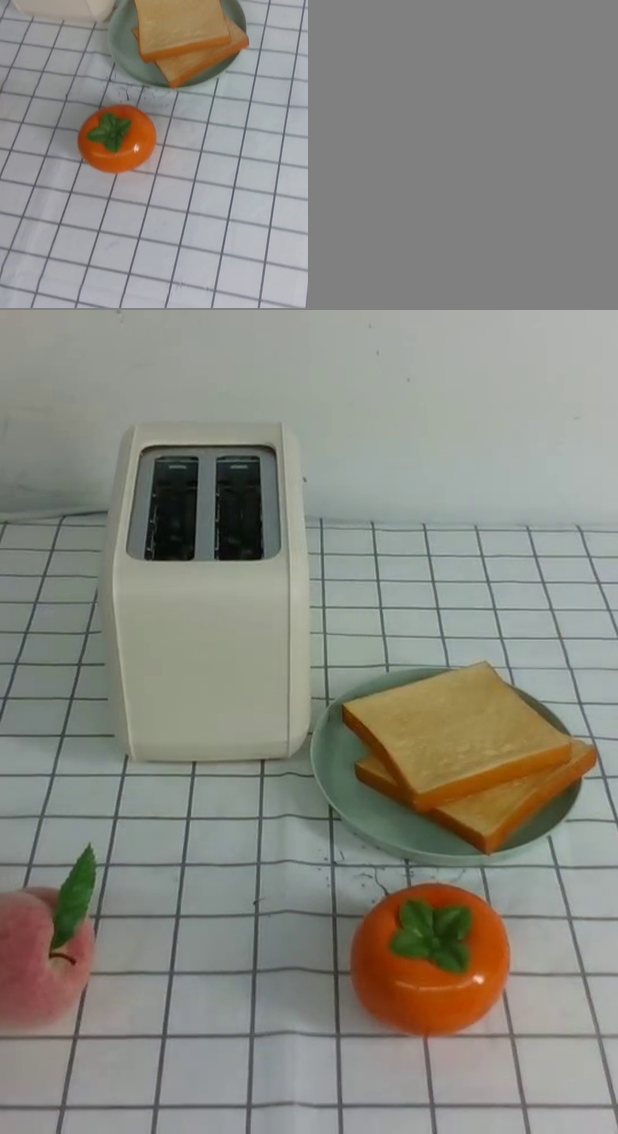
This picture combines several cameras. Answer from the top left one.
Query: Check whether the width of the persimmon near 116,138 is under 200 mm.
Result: yes
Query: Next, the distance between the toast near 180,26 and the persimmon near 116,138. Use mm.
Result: around 169 mm
